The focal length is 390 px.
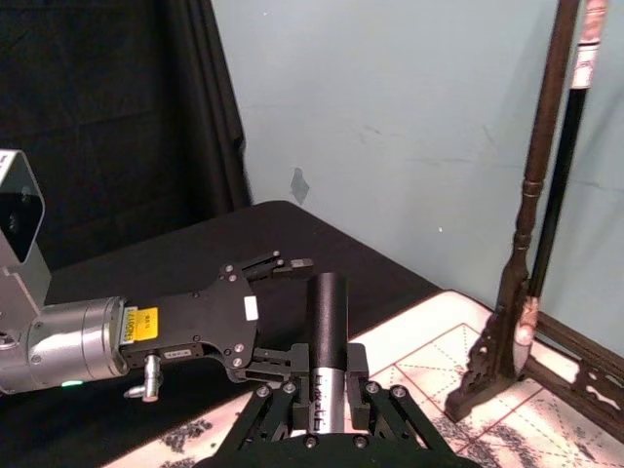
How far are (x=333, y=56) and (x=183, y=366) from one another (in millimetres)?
438

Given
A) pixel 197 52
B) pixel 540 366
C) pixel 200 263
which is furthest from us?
pixel 197 52

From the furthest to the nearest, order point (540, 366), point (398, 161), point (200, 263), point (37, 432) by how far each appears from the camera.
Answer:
point (200, 263) → point (398, 161) → point (37, 432) → point (540, 366)

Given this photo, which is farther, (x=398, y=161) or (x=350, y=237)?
(x=350, y=237)

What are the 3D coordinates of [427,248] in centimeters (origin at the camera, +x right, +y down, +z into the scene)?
(15.1, 1.8, 49.3)

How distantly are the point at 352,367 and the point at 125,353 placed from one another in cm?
18.3

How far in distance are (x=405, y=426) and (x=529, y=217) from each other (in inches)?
7.34

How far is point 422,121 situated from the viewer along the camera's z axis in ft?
1.433

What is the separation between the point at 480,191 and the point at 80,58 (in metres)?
0.760

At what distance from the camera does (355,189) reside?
581 millimetres

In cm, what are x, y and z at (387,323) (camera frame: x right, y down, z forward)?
(8.8, 10.1, 43.6)

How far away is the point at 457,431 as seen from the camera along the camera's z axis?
1.040 ft

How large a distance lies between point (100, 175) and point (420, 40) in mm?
699

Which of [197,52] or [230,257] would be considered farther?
[197,52]

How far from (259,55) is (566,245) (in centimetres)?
57.2

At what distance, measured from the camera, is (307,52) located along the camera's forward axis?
1.865ft

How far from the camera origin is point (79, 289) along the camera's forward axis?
0.580 m

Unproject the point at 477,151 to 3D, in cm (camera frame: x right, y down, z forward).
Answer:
(17.2, -8.4, 39.2)

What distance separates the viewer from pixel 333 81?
543 millimetres

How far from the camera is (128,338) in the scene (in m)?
0.267

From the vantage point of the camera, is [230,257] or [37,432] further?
[230,257]

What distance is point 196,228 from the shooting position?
28.18 inches

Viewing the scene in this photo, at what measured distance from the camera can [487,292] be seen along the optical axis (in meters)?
0.436
